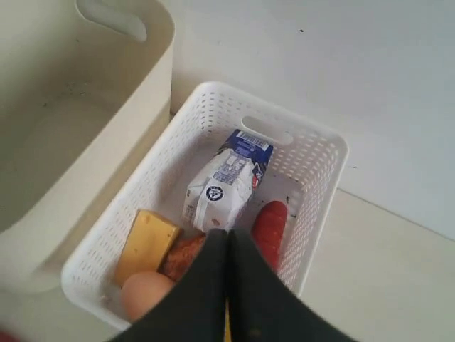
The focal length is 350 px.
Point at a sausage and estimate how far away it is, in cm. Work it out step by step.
Pixel: (267, 229)
Opposite edges: (252, 231), (281, 237)
Span in pixels = √((281 − 252)² + (237 − 231)²) = 30 px
Actual span ≈ 2.7 cm
Distance = focal length × actual span ÷ span in pixels = 350 × 2.7 ÷ 30 = 31.5 cm
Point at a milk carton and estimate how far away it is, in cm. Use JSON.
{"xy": [220, 192], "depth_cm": 28.4}
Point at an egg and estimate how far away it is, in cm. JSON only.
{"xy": [144, 288], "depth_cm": 26.4}
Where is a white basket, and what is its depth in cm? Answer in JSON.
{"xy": [306, 167], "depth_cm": 34.8}
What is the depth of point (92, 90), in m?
0.409
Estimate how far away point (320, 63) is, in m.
0.270
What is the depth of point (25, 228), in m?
0.193
